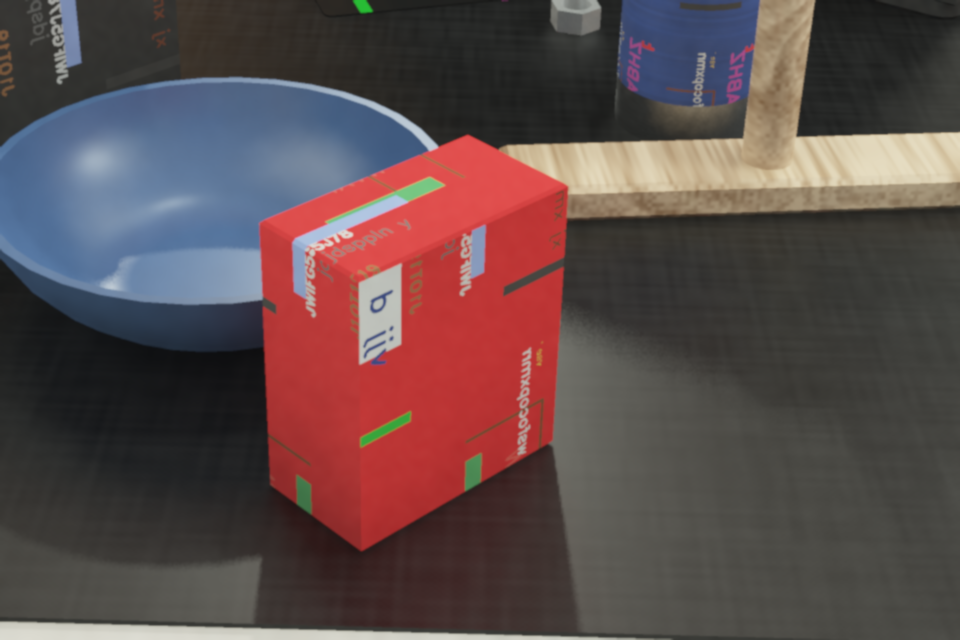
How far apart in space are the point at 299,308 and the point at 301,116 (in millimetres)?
155

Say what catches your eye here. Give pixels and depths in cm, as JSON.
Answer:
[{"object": "bowl", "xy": [179, 199], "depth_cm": 52.9}]

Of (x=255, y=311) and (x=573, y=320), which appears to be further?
(x=573, y=320)

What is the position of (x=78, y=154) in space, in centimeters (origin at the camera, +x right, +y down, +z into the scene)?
(-11.4, -4.7, 51.8)

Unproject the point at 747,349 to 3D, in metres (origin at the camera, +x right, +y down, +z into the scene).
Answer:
(0.071, 0.008, 0.485)

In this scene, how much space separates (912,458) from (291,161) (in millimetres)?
201

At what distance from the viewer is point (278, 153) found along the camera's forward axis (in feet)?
1.76

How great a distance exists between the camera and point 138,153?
0.53m

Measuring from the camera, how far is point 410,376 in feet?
1.30

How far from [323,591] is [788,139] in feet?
0.73

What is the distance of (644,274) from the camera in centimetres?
51.6

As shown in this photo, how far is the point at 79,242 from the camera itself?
50.5cm

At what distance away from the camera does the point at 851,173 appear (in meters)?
0.55

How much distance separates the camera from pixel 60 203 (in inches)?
20.00

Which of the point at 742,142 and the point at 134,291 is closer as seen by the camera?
the point at 134,291

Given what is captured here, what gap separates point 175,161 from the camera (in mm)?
533

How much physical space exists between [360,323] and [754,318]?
0.16 m

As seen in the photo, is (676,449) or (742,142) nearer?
(676,449)
